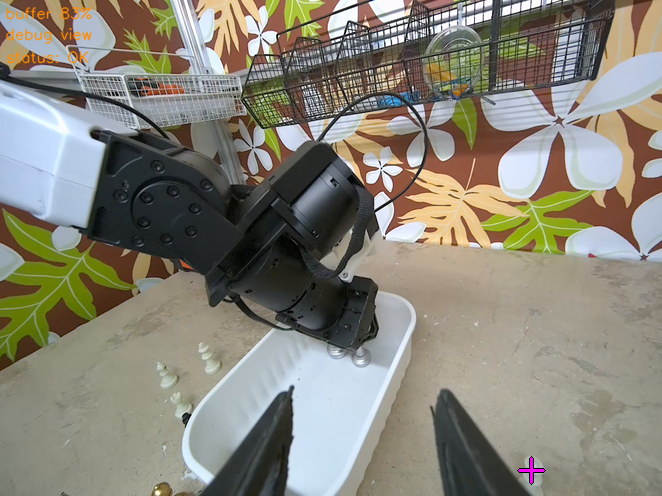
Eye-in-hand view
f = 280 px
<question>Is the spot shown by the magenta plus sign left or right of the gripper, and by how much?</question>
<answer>right 0.125 meters</answer>
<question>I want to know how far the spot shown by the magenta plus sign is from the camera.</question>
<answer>0.206 meters</answer>
